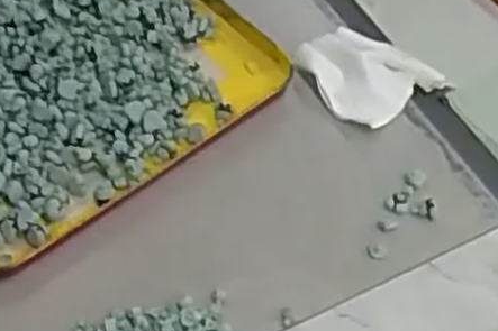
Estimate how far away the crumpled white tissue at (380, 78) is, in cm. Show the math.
Endpoints: (296, 54), (447, 86)
Physical size ~ 10.0 cm
Size in the image = sqrt((447 - 296)**2 + (86 - 54)**2) = 154 px
Focal length ~ 860 px
Depth = focal length * physical size / size in the image = 860 * 10.0 / 154 = 55.8 cm
